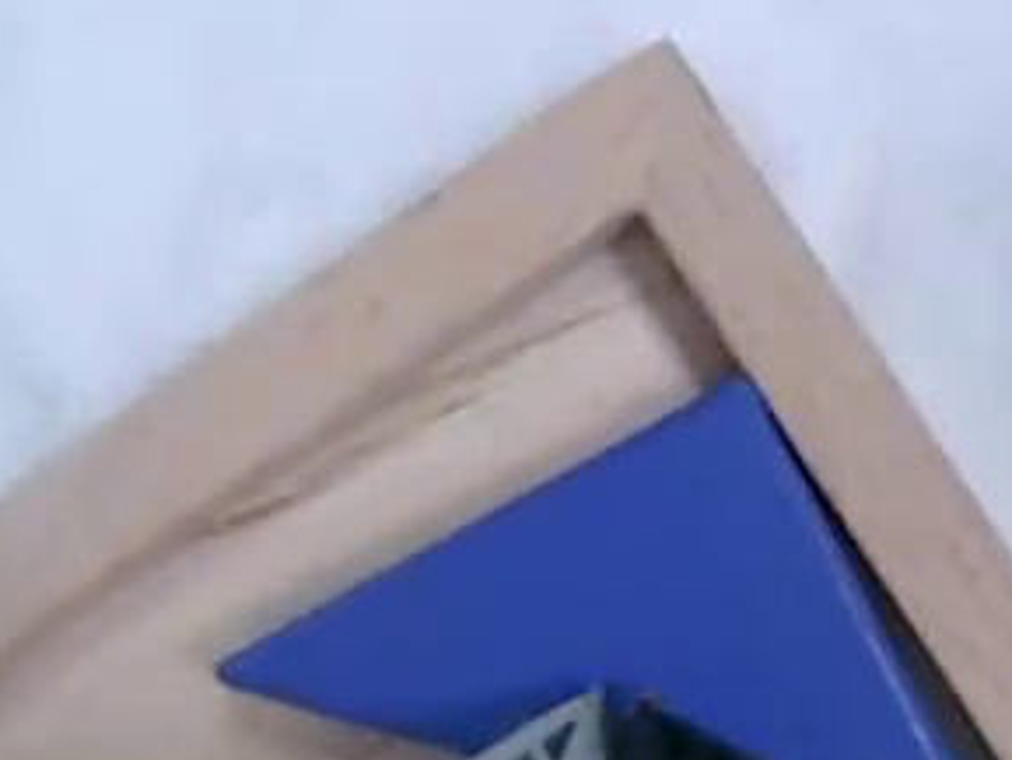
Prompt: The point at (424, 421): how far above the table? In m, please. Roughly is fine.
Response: 0.00 m

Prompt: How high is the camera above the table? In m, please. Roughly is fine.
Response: 0.13 m

